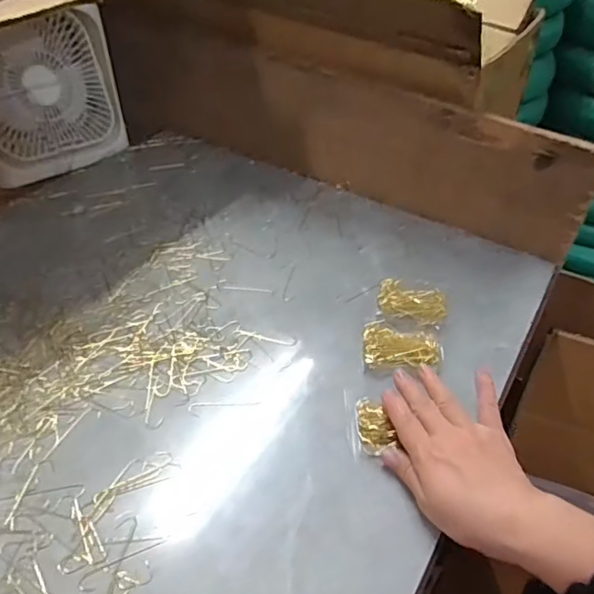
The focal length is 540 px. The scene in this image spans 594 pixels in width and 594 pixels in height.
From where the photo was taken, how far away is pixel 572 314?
117.0 cm

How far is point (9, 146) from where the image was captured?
769 millimetres

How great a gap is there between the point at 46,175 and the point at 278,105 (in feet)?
1.071

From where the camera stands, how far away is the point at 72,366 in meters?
0.508

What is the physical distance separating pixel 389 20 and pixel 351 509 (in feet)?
1.588

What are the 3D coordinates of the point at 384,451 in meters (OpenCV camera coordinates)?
(0.071, 0.126, 0.421)

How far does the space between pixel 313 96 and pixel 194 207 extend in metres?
0.209

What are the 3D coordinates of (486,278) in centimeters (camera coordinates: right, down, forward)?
(22.7, -2.1, 63.4)

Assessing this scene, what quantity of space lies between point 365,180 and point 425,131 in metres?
0.121

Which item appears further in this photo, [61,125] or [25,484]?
[61,125]

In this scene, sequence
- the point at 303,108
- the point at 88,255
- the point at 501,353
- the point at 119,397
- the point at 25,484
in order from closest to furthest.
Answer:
the point at 25,484, the point at 119,397, the point at 501,353, the point at 88,255, the point at 303,108

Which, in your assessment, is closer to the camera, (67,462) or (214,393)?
(67,462)

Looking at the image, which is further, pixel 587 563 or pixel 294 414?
pixel 294 414

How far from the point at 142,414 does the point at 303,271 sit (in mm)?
253

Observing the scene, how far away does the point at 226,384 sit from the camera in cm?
49.8

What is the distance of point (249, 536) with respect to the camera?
1.243 feet

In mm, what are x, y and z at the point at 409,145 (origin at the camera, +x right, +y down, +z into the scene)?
(142, -182, 689)

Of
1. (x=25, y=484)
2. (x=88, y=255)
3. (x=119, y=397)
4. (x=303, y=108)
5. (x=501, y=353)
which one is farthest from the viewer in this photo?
(x=303, y=108)

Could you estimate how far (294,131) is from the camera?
78.8 centimetres

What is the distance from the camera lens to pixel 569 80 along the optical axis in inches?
56.76

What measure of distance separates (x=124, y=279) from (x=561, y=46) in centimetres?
133.4

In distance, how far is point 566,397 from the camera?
734 mm

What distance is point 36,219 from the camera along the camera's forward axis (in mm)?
691
